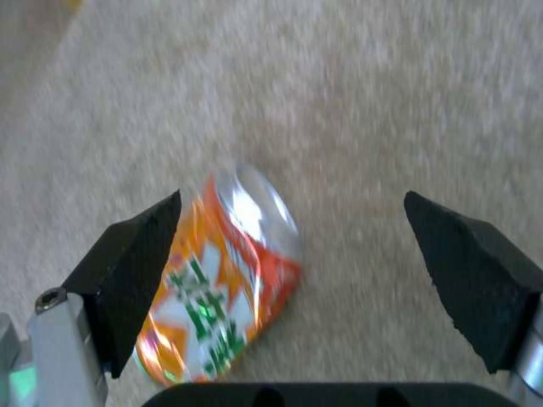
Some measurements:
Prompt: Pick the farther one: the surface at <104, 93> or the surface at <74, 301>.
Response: surface at <104, 93>

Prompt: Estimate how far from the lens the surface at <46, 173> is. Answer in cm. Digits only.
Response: 37

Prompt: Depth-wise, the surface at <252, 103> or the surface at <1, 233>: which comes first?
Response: surface at <252, 103>

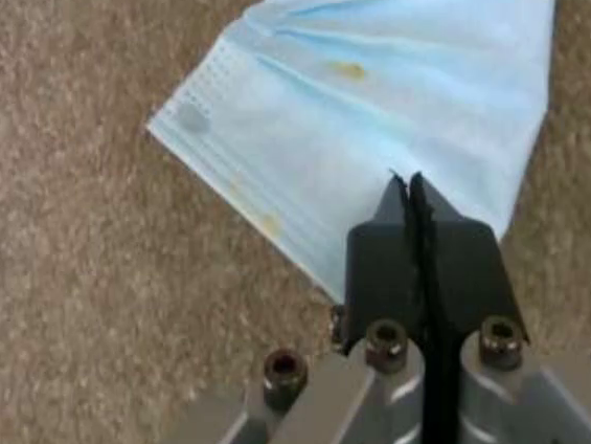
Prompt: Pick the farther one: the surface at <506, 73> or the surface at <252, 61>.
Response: surface at <252, 61>

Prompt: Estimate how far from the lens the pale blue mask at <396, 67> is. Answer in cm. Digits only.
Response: 14

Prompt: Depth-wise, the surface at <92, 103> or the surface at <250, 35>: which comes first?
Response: surface at <250, 35>

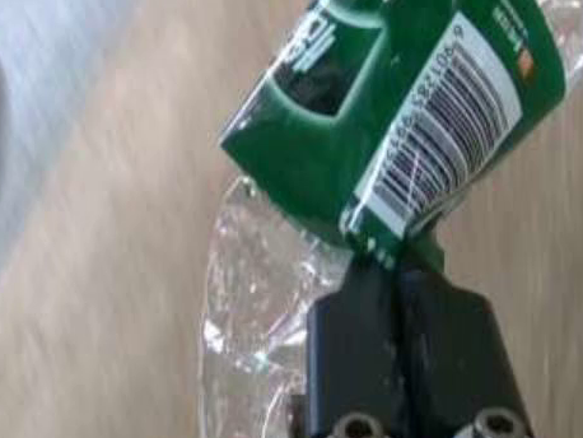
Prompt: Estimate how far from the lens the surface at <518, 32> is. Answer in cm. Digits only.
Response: 13

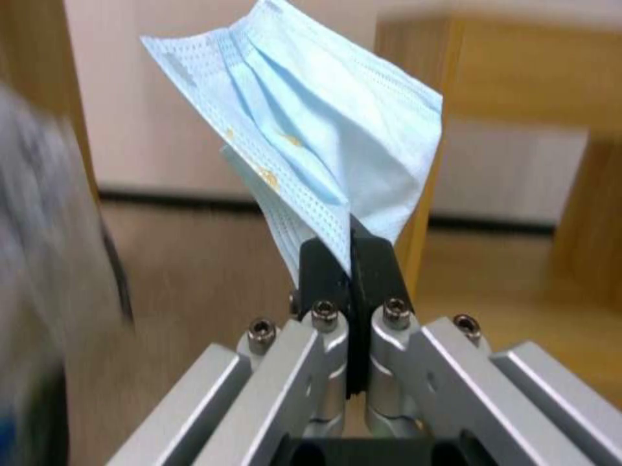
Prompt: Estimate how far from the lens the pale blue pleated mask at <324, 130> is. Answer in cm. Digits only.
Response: 15

